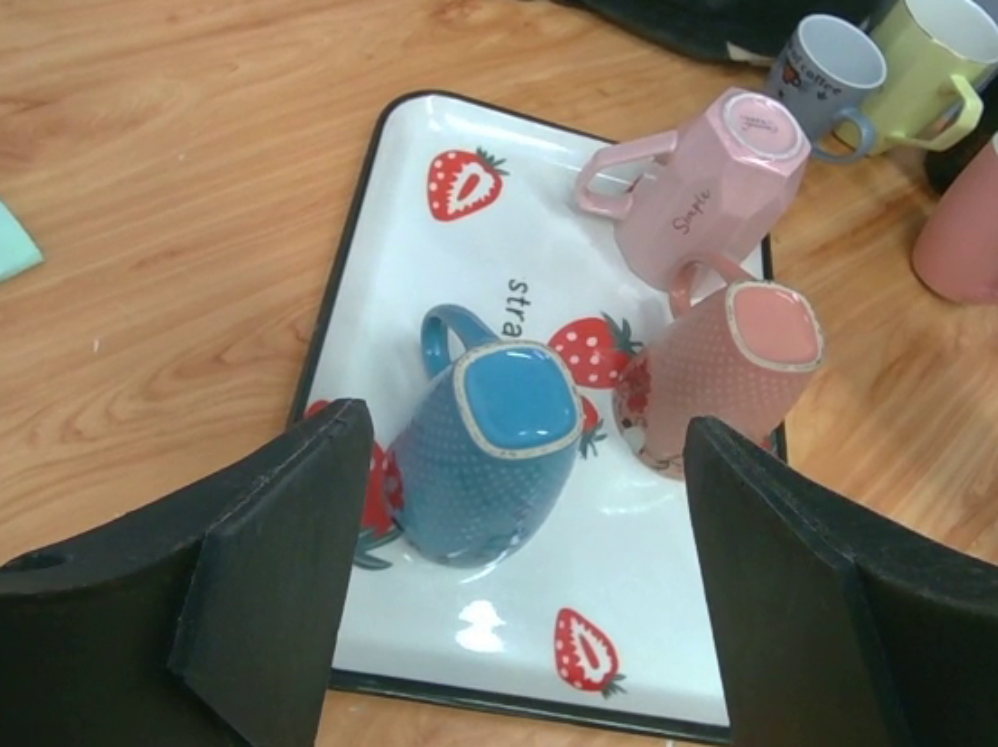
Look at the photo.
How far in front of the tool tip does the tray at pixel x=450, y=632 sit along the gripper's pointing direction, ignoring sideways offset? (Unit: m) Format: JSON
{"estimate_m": 0.038}
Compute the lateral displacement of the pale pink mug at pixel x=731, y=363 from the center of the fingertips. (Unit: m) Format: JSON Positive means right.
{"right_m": 0.092}
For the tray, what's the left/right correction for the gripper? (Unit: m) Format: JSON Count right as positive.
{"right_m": -0.034}
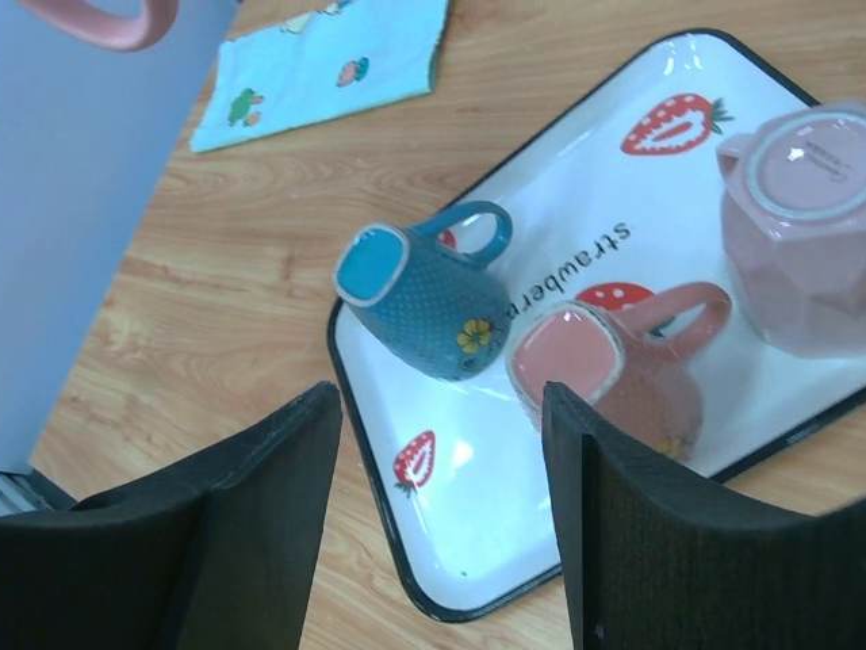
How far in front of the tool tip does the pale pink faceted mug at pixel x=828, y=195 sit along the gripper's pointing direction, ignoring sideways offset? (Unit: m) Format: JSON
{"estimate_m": 0.091}
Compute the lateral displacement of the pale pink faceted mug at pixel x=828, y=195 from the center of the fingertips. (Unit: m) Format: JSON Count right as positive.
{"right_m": 0.140}
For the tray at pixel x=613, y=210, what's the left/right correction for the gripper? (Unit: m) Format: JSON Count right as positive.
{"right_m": 0.105}
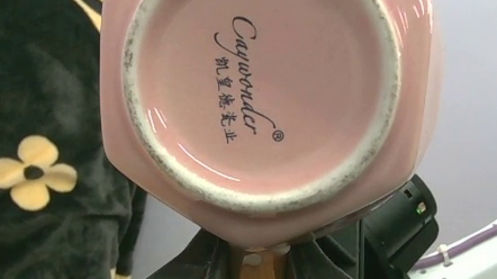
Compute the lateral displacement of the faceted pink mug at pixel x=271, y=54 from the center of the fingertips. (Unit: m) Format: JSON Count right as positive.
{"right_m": 0.003}
